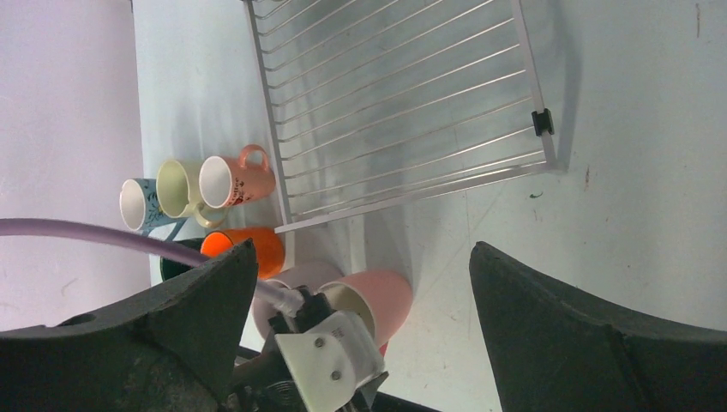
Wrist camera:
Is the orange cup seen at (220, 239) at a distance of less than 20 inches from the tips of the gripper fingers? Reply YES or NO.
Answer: YES
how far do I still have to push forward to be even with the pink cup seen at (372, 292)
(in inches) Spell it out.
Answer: Three inches
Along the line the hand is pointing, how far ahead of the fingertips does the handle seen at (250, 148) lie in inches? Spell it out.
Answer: Eleven inches
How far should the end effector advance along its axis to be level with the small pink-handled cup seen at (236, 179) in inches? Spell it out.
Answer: Ten inches
